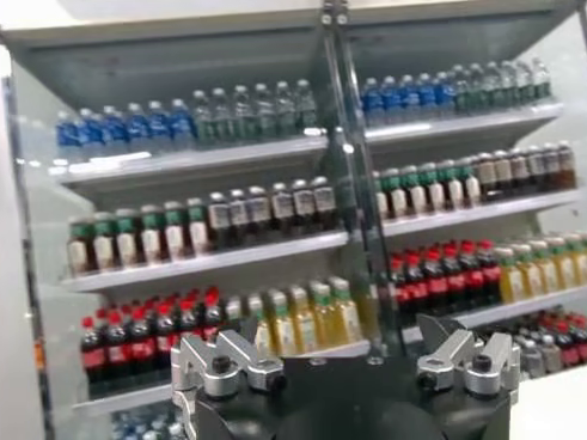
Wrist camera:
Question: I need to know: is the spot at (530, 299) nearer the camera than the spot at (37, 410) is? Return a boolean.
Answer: true

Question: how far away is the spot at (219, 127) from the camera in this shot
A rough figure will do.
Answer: approx. 1.4 metres

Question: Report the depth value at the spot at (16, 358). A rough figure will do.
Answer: approx. 1.7 metres

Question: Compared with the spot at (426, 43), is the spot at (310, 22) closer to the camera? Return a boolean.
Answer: true

